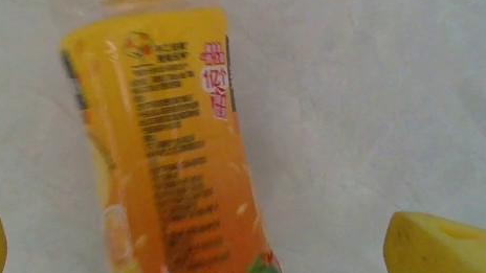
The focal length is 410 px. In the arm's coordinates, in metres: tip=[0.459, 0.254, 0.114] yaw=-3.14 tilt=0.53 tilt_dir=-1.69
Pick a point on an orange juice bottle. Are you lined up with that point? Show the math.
Orange juice bottle: at (192, 262)
Spot straight below the gripper: (186, 200)
Offset right in the picture ≈ 0.001 m
Offset up in the picture ≈ -0.018 m
Picture right, in the arm's axes = (cos(yaw), sin(yaw)) = (cos(-3.14), sin(-3.14)) = (-1.000, -0.002)
Picture up, in the arm's axes = (-sin(yaw), cos(yaw)) = (0.002, -1.000)
Move = offset right * picture right + offset up * picture up = 0.001 * (-1.000, -0.002) + (-0.018) * (0.002, -1.000) = (-0.001, 0.018) m
Goal = tip + move = (0.459, 0.254) + (-0.001, 0.018) = (0.458, 0.272) m
Length of the move = sqrt((-0.001)^2 + 0.018^2) = 0.018 m
Lined up (within 0.02 m)? 0.018 < 0.02, so yes
